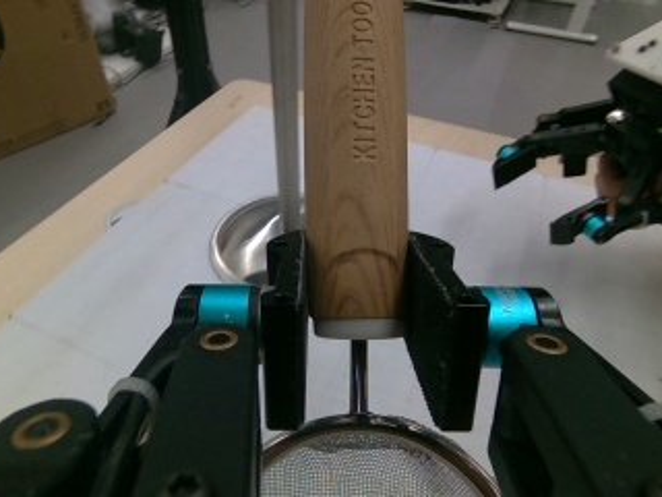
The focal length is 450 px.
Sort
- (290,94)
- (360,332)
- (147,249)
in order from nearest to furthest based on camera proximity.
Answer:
(360,332) → (290,94) → (147,249)

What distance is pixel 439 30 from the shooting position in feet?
8.594

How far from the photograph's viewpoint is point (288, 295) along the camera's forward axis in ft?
0.249

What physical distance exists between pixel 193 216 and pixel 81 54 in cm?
153.8

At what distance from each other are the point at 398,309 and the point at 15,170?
179.8 centimetres

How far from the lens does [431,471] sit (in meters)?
0.083

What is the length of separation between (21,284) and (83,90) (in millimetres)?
1580

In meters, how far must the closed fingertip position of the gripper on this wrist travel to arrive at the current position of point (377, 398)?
0.225

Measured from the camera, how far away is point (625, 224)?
30.9cm

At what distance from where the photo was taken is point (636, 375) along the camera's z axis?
0.341 metres

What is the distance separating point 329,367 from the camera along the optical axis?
33.0 cm

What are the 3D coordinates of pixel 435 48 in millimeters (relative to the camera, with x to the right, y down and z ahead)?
(554, -1064, 2410)

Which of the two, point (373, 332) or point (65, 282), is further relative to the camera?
point (65, 282)

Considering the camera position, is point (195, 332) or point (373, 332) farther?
point (373, 332)

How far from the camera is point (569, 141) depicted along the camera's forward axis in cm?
35.3

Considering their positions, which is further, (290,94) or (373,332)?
(290,94)

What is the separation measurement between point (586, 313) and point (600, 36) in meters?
2.949

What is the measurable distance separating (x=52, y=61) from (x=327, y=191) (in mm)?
1848

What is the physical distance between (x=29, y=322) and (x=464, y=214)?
0.404m

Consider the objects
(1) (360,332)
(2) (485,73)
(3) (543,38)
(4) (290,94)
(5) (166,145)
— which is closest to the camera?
(1) (360,332)

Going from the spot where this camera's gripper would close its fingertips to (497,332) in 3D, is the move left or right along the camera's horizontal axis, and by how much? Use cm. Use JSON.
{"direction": "right", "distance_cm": 2.4}

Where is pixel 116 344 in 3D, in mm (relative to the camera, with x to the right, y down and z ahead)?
(-162, 73, 332)

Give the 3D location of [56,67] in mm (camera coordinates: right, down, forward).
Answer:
(-973, -642, 1542)

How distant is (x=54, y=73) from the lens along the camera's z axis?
154.4 centimetres

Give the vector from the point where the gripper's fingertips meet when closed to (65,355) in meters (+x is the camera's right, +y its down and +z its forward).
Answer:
(-0.203, 0.072, 0.210)

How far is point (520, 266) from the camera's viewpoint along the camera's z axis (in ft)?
1.365

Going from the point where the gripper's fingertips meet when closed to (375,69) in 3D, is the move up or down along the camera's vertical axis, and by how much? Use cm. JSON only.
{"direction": "up", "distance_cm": 4.5}
